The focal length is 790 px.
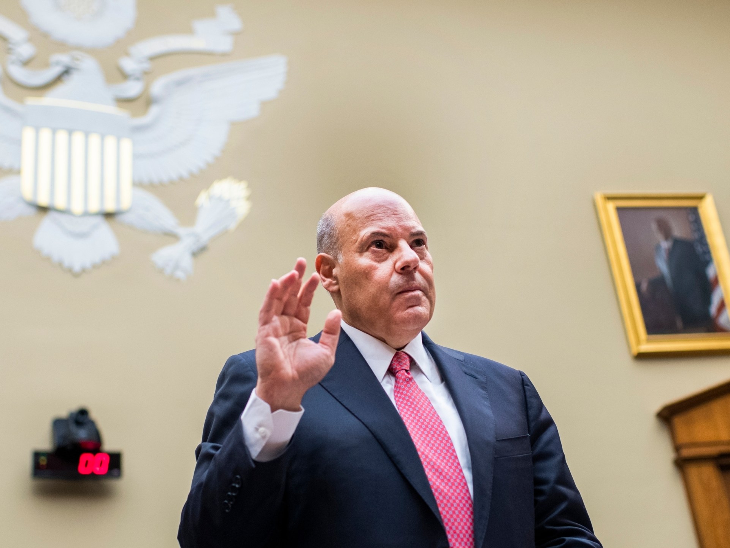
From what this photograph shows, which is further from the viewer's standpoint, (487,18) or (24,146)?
(487,18)

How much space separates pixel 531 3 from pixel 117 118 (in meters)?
4.22

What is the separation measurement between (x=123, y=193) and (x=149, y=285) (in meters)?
0.77

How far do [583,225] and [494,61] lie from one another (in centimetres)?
182

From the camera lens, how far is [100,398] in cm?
554

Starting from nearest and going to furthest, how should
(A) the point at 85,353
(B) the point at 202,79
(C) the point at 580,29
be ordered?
(A) the point at 85,353 < (B) the point at 202,79 < (C) the point at 580,29

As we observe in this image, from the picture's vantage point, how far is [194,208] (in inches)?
245

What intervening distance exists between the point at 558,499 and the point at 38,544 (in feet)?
13.6

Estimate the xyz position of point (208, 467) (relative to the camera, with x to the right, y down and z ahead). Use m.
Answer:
(-0.35, 0.44, 1.78)

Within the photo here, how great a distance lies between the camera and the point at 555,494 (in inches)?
83.3

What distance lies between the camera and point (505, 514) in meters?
1.93

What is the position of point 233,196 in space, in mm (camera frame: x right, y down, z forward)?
(-1061, -625, 6331)

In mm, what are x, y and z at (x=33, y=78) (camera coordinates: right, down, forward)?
(-2601, -1532, 6143)

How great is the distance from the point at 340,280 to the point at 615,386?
15.3ft

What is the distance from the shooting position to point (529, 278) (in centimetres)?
665

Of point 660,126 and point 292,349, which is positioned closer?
point 292,349

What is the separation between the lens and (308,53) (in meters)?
7.02

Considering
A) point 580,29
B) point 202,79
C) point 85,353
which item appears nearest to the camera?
point 85,353

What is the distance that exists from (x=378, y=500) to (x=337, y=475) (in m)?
0.11

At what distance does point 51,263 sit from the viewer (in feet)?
18.9

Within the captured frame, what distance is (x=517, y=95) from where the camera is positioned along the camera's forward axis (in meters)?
7.36

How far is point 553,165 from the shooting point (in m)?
7.12

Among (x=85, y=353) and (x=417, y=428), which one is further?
(x=85, y=353)
